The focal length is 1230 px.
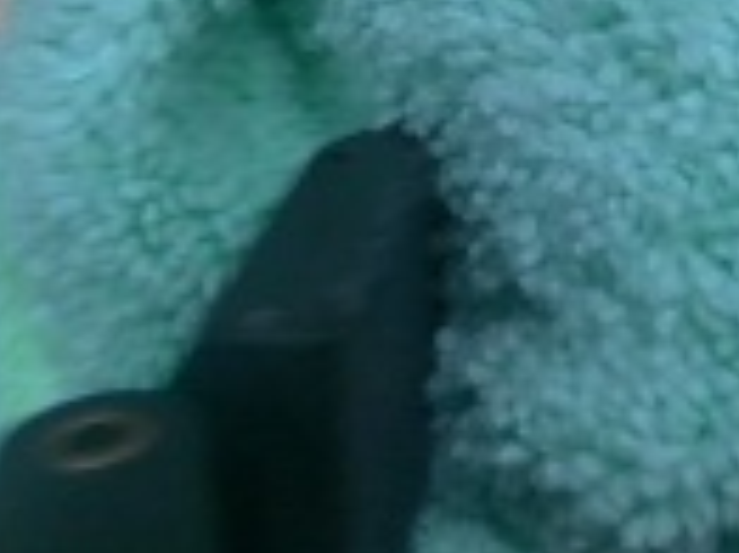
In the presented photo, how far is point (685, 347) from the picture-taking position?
80mm

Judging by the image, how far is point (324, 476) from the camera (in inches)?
2.87

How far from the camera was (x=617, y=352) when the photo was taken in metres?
0.082

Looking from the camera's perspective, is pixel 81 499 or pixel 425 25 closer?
pixel 81 499

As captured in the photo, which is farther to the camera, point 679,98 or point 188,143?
point 188,143

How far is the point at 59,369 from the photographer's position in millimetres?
103

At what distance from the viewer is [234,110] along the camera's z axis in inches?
4.05

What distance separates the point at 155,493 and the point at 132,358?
36 mm

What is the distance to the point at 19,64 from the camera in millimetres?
105

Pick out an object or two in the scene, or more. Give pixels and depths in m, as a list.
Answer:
- green cloth (707, 205): 0.080 m

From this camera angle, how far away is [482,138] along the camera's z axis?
0.088 m

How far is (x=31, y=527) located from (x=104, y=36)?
4.8 centimetres

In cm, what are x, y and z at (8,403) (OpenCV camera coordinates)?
(-2.7, 0.9, 10.3)

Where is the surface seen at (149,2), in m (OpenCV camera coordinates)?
(-0.017, -0.022, 0.101)

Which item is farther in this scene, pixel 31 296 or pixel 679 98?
pixel 31 296

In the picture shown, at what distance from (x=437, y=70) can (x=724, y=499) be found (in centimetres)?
3.7

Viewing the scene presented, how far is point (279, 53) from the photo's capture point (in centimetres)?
10.3
